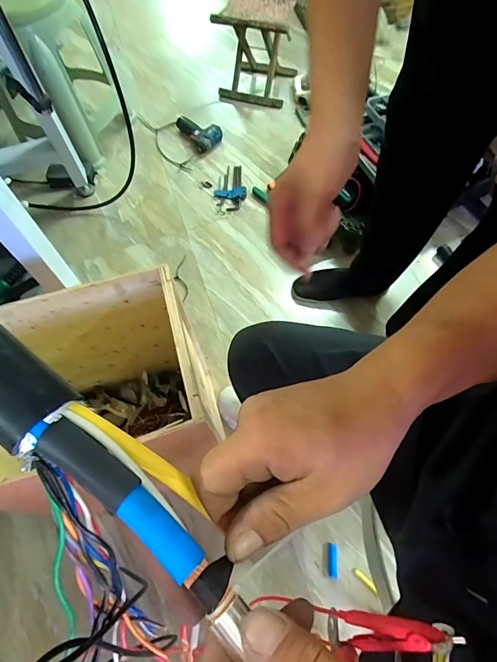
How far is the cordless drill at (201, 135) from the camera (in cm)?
144.9
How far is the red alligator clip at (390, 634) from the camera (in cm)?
31.3
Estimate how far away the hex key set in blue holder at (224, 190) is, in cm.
134.1
